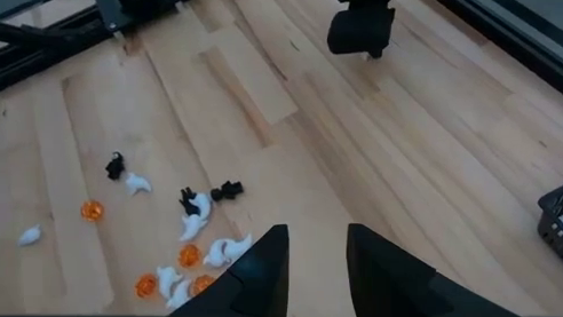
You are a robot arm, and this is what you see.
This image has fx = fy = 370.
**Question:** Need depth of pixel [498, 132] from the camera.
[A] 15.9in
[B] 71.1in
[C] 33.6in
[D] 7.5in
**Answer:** A

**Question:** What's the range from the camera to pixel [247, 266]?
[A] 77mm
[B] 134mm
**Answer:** A

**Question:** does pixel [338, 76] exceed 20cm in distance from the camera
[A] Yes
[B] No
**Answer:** A

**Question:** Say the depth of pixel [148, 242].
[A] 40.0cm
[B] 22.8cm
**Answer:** A

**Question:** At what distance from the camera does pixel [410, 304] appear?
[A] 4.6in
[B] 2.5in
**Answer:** B

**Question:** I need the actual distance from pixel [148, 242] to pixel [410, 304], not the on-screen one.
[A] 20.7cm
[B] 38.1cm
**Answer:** B

